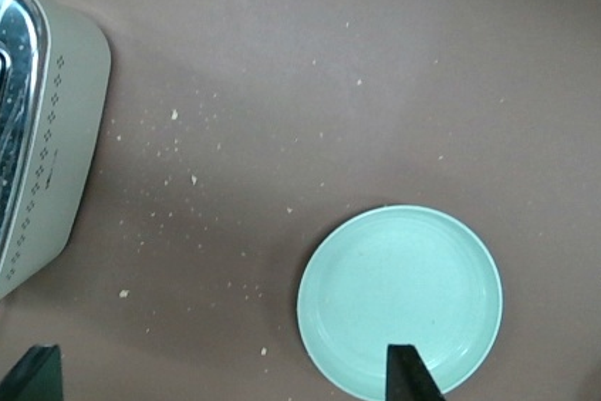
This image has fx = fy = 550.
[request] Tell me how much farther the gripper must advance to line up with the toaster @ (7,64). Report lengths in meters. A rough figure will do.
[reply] 0.20
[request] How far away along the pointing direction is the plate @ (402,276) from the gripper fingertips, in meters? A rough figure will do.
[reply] 0.37
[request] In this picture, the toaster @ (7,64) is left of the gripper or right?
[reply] left
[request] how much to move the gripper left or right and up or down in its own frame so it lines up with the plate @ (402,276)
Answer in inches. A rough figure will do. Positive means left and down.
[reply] (-6, 4)
